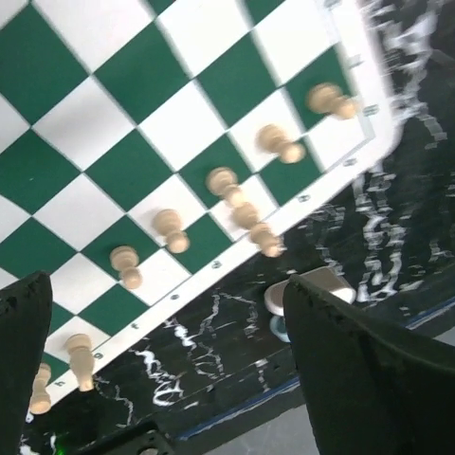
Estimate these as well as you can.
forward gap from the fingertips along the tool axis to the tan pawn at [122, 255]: 6.5 centimeters
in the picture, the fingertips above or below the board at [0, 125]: below
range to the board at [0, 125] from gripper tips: 10.9 centimeters
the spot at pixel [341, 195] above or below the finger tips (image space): above
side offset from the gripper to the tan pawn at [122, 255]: 2.8 centimeters left
